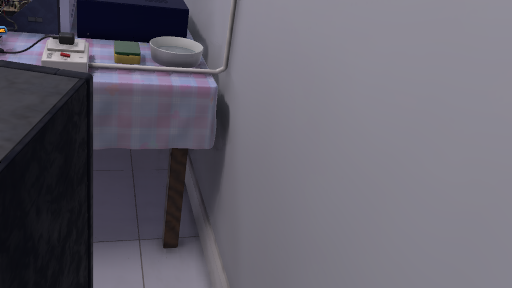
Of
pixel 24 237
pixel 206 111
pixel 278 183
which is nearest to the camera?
pixel 24 237

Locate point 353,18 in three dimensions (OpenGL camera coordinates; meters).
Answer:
(0.130, 0.168, -0.634)

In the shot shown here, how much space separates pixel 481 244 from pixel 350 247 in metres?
0.236

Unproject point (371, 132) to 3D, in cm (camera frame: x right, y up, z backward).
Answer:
(14.4, 1.4, -59.0)

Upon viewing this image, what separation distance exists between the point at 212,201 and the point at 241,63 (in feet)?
1.548

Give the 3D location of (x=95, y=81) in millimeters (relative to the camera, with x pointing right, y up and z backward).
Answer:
(-371, 144, -1096)

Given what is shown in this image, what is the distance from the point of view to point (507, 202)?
39.3 centimetres

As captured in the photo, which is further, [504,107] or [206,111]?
[206,111]

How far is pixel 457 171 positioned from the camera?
44.8cm

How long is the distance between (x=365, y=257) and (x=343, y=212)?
0.249ft

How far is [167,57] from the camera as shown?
1233mm

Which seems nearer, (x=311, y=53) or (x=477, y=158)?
(x=477, y=158)

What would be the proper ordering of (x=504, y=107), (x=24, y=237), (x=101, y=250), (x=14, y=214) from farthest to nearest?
(x=101, y=250)
(x=24, y=237)
(x=14, y=214)
(x=504, y=107)

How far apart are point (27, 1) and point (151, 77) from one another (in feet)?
1.589

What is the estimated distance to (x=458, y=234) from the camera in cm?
44.6

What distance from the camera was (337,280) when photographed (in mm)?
672

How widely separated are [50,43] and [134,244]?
643 mm

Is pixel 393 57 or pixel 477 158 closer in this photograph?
pixel 477 158

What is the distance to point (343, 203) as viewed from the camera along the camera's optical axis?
65.7 centimetres

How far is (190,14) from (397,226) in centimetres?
144.2

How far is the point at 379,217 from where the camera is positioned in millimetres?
572

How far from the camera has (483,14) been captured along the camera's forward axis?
0.419 metres

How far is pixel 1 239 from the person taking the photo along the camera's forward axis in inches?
22.24
